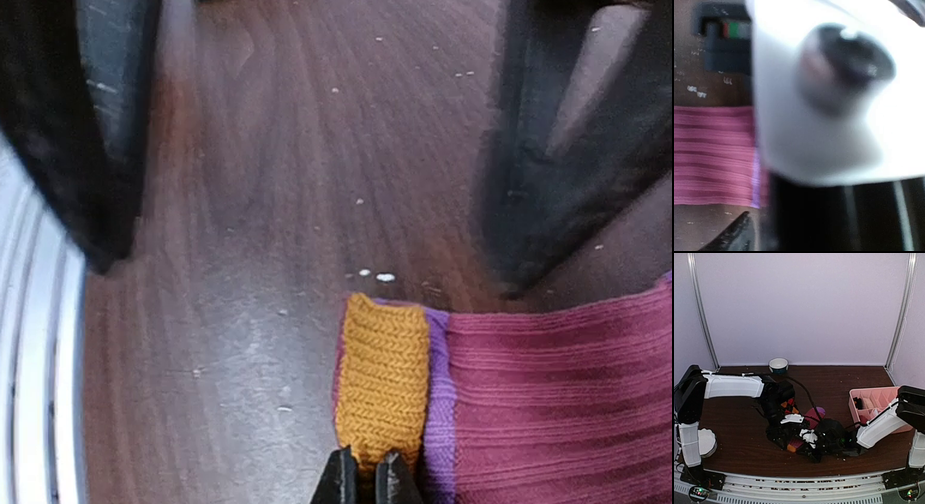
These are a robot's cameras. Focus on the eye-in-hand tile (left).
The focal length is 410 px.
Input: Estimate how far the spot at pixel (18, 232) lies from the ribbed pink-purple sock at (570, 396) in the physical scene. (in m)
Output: about 0.278 m
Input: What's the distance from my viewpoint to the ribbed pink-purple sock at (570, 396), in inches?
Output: about 3.8 in
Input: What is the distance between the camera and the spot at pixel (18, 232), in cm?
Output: about 19.2 cm
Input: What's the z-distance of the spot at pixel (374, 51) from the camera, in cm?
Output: about 19.3 cm
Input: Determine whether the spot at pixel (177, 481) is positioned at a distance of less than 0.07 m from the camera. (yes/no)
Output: no
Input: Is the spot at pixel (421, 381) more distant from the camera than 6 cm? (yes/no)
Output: yes
